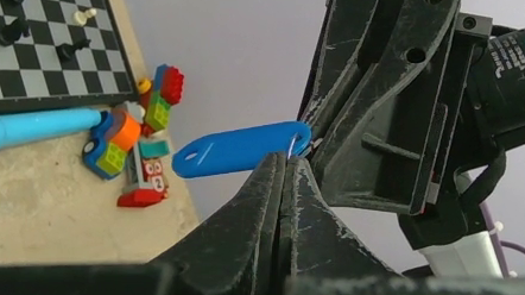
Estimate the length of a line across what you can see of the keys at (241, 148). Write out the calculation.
Physical size ≈ 1.3 cm
Edges: (238, 130), (245, 168)
Apparent size = sqrt((245 - 238)^2 + (168 - 130)^2) = 39 px
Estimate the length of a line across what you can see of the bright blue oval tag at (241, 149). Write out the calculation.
Physical size ≈ 1.3 cm
Edges: (238, 130), (245, 170)
Apparent size = sqrt((245 - 238)^2 + (170 - 130)^2) = 41 px
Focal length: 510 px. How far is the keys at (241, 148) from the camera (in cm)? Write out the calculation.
Distance from the camera = focal length * physical size / apparent size = 510 * 1.3 / 39 = 17.0 cm
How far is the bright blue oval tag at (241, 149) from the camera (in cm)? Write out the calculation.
Distance from the camera = focal length * physical size / apparent size = 510 * 1.3 / 41 = 16.2 cm
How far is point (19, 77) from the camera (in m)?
0.616
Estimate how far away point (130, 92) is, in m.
0.820
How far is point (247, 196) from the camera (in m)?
0.106
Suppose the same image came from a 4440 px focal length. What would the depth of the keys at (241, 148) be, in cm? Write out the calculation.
Distance from the camera = focal length * physical size / apparent size = 4440 * 1.3 / 39 = 148.0 cm
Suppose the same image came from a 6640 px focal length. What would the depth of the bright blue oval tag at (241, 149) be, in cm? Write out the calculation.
Distance from the camera = focal length * physical size / apparent size = 6640 * 1.3 / 41 = 210.5 cm
